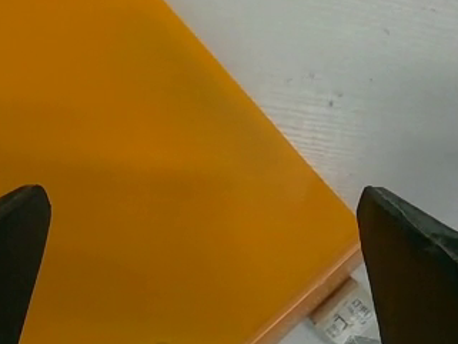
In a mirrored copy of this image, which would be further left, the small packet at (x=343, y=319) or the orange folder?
the small packet

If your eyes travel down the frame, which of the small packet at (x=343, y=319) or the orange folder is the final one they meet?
the small packet

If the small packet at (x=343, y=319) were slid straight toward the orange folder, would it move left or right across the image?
left

